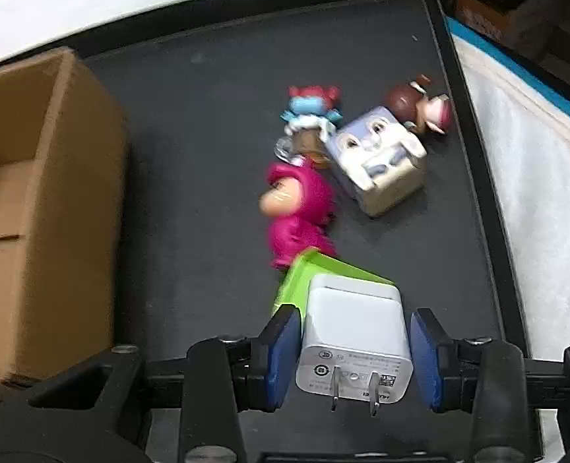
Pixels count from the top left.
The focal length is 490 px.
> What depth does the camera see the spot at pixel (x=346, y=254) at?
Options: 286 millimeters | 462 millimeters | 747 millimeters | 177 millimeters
286 millimeters
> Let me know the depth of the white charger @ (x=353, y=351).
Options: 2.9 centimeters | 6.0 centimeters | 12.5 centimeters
12.5 centimeters
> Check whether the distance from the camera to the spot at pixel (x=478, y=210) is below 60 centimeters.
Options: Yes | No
Yes
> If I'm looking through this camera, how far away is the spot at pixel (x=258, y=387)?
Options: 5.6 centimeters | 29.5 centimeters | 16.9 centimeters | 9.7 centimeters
9.7 centimeters
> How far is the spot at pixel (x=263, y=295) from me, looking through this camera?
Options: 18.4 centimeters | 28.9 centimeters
28.9 centimeters
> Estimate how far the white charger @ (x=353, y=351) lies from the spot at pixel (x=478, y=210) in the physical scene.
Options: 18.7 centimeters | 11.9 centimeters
18.7 centimeters
